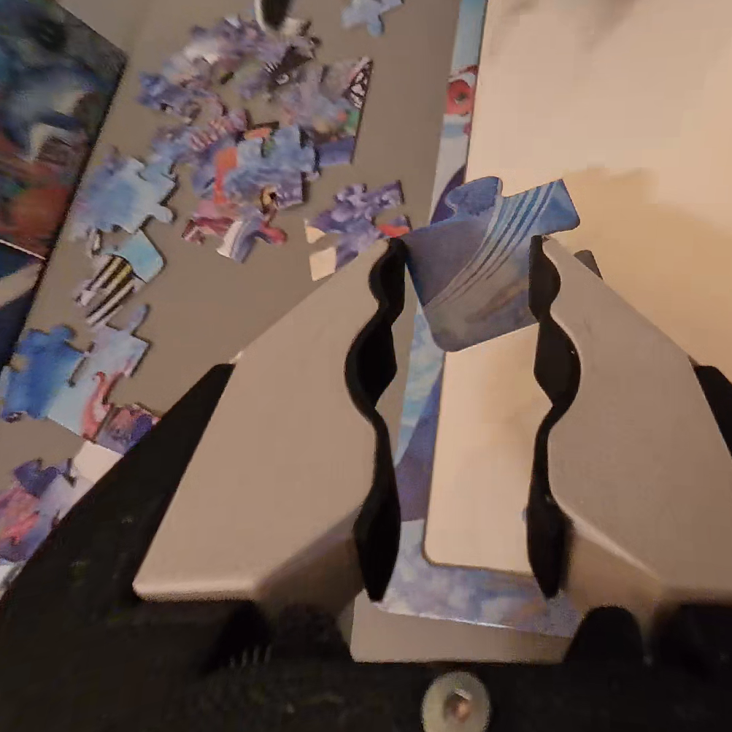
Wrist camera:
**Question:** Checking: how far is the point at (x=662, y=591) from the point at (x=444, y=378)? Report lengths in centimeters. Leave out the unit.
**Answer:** 15.0

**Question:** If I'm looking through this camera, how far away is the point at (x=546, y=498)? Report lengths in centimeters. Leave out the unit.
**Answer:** 7.3

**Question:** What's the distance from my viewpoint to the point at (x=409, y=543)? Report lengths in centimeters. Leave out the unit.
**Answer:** 19.6

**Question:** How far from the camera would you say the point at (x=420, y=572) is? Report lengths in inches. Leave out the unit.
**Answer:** 7.5

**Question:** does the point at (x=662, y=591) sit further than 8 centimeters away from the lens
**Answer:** No

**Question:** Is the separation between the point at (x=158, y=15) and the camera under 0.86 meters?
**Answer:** Yes

